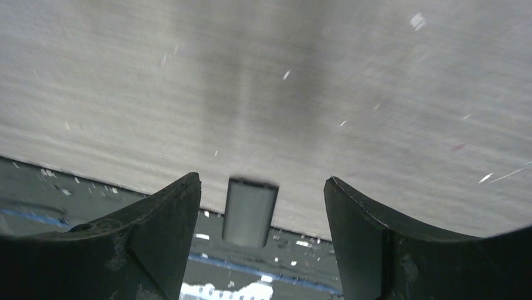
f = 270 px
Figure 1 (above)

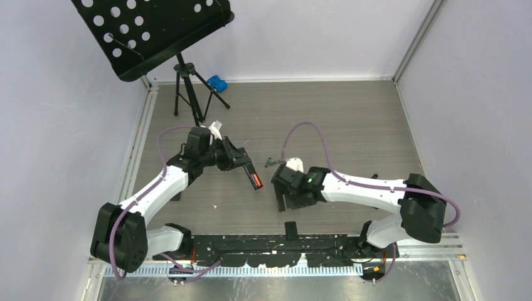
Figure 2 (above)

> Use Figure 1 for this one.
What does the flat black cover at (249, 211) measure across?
Around 3.9 centimeters across.
